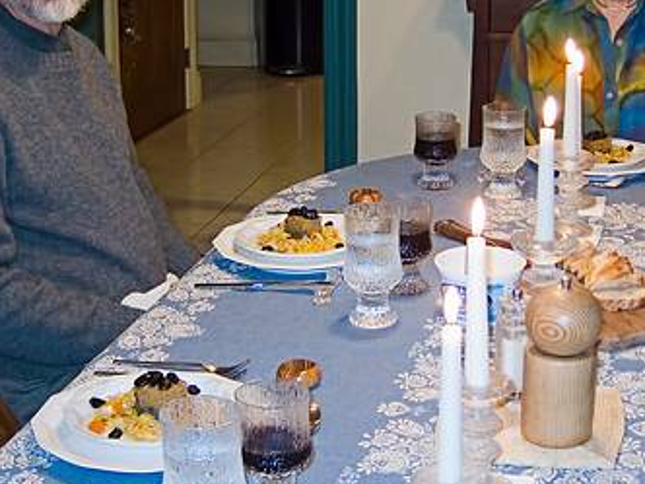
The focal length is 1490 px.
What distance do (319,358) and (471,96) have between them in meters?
2.45

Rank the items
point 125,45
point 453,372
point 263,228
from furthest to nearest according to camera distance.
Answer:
point 125,45 > point 263,228 > point 453,372

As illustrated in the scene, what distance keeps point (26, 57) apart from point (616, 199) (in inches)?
40.6

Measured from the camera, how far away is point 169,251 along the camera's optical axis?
2.77m

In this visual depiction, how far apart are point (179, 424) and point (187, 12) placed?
18.0 feet

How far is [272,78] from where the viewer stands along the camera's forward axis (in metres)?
7.78

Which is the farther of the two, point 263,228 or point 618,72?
point 618,72

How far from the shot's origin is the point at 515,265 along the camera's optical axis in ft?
6.79

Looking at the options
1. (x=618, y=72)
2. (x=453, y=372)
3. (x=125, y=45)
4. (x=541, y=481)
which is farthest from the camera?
(x=125, y=45)

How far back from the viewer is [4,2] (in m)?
2.52

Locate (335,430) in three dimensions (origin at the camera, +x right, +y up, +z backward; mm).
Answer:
(15, -207, -1658)

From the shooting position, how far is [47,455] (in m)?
1.62

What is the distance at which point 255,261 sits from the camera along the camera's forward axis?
2.19 meters

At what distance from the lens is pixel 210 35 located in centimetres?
812

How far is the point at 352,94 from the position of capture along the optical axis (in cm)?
467

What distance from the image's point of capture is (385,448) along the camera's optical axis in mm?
1614

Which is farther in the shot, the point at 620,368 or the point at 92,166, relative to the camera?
the point at 92,166

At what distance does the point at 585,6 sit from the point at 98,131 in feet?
3.61

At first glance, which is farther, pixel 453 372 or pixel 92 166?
pixel 92 166

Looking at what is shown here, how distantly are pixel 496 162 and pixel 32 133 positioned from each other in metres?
0.78

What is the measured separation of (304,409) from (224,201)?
4.05 meters

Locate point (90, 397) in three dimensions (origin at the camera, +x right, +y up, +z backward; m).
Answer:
(-0.26, -0.17, -1.70)

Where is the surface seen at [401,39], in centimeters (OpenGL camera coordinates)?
(24, 63, -458)
